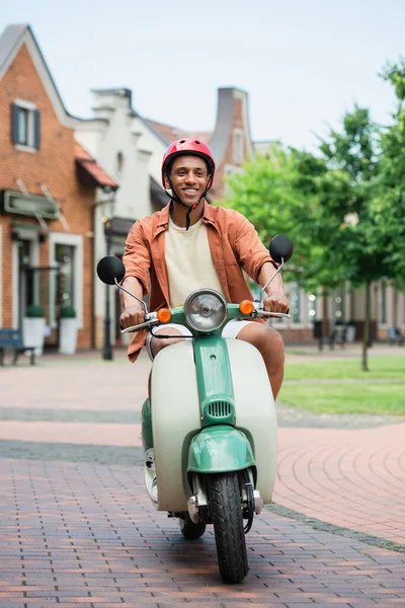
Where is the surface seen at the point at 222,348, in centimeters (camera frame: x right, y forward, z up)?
(8, 484, -19)

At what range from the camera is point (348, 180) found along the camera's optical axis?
75.6 ft

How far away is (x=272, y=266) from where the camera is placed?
516cm

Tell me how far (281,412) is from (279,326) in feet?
115

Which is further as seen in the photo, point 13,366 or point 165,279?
point 13,366

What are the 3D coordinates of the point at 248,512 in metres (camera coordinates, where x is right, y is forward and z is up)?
(0.18, 4.59, -0.83)

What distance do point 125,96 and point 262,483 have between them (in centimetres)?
3394

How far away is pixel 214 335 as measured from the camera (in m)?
4.91

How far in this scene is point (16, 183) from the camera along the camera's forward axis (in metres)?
30.8

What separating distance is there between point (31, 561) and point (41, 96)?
27860 millimetres

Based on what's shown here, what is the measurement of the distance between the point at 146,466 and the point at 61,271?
93.0ft

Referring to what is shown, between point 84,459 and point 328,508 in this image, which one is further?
point 84,459

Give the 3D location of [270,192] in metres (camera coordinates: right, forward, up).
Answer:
(2.33, 39.12, 3.81)

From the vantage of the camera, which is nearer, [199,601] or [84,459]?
[199,601]

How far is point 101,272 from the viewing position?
4934 mm

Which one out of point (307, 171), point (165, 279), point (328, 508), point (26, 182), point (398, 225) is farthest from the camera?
point (26, 182)

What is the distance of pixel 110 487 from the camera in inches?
302

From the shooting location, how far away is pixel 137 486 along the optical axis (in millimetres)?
7762

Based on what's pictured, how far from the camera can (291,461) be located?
9.14 metres

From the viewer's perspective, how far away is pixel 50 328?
3241cm

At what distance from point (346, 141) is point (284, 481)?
52.5 feet

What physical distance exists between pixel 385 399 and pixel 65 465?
7407 millimetres

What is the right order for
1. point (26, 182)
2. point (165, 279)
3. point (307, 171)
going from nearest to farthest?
1. point (165, 279)
2. point (307, 171)
3. point (26, 182)
